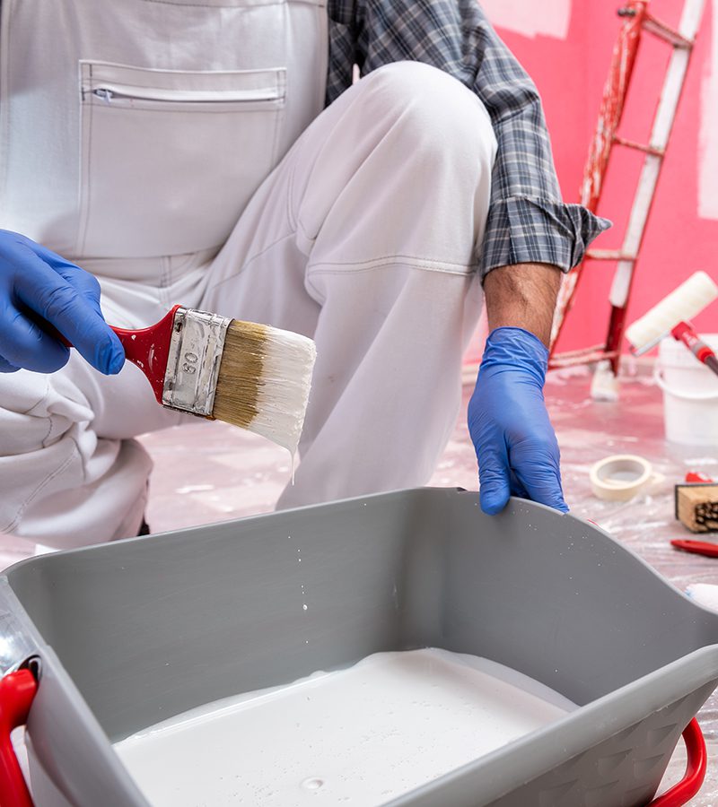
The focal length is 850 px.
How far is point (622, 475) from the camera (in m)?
1.387
